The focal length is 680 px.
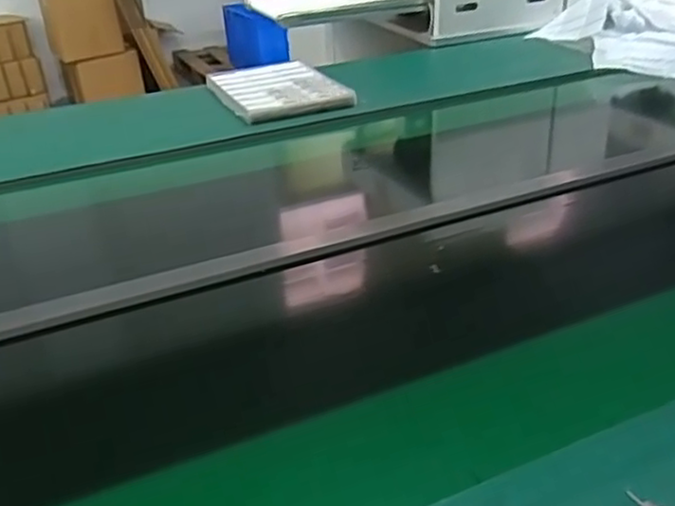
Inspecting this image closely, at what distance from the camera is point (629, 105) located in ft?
8.40

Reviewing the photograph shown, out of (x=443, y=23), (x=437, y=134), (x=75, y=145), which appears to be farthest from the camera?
(x=437, y=134)

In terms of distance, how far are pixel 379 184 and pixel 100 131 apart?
1322 millimetres

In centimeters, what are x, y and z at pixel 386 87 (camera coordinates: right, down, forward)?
(17.8, -60.3, 249.6)

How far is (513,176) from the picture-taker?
231.0 centimetres

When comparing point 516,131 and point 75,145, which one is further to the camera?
point 516,131

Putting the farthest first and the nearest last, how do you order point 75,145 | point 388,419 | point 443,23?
point 443,23 → point 75,145 → point 388,419

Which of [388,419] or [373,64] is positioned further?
[373,64]

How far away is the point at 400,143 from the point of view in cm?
248.7

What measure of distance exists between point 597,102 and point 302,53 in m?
1.15

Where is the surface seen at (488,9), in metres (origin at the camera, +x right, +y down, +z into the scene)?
(0.414, -0.668, 1.873)

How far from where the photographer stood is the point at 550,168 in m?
2.32

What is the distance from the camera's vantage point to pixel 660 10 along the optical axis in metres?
1.76

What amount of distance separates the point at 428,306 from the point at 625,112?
1.05 m

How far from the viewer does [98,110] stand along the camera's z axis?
1532 millimetres

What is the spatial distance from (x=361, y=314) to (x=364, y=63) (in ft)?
3.01

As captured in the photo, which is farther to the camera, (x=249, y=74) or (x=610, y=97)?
(x=610, y=97)

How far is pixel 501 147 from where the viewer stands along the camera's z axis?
218.6cm

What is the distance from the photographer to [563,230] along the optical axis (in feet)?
8.33

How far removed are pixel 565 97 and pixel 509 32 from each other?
266 mm

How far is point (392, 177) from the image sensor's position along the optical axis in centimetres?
260.6

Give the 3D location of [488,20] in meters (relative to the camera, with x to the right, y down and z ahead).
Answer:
(0.418, -0.642, 1.891)

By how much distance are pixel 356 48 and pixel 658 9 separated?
1024 mm
